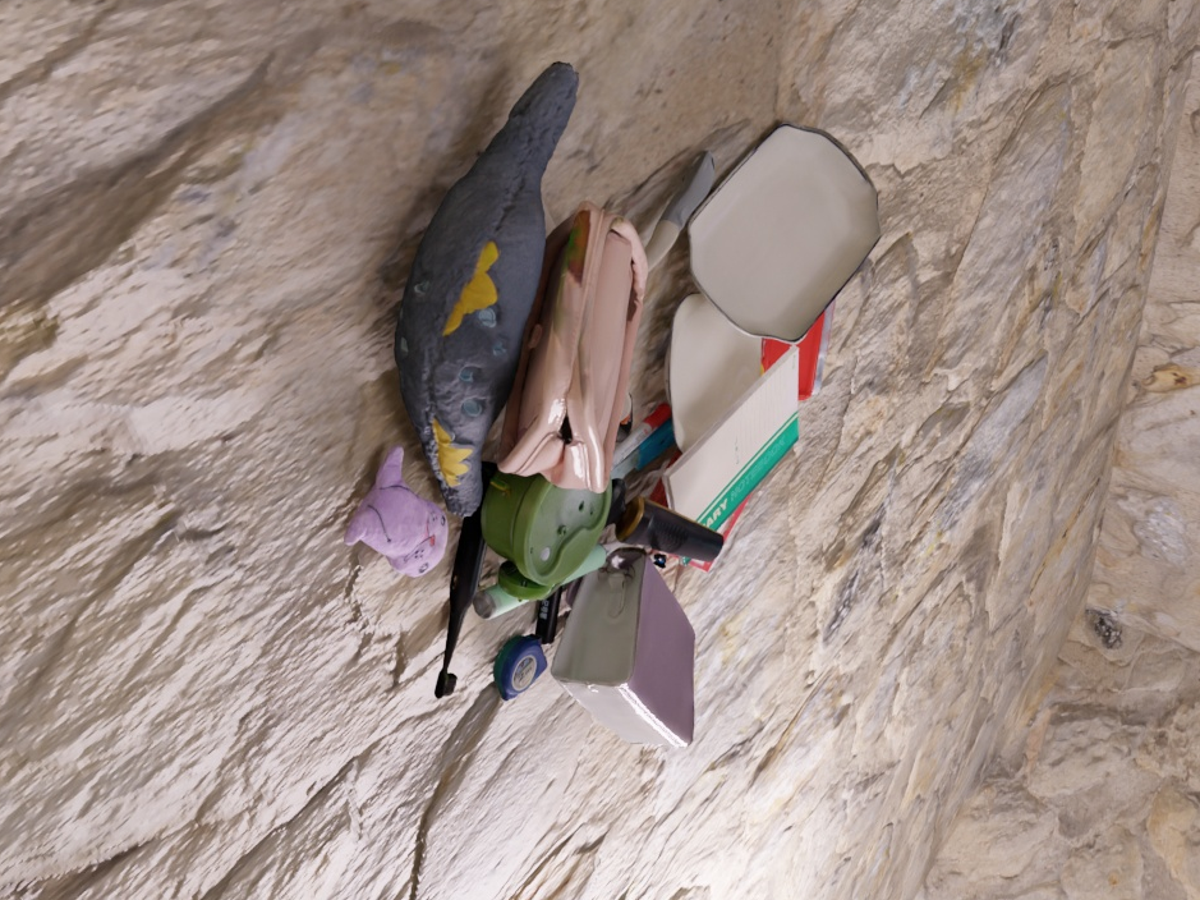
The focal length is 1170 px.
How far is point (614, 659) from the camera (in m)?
1.133
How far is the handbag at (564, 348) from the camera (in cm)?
82.8
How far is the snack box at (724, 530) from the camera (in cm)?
124.5
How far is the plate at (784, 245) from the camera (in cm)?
116.8
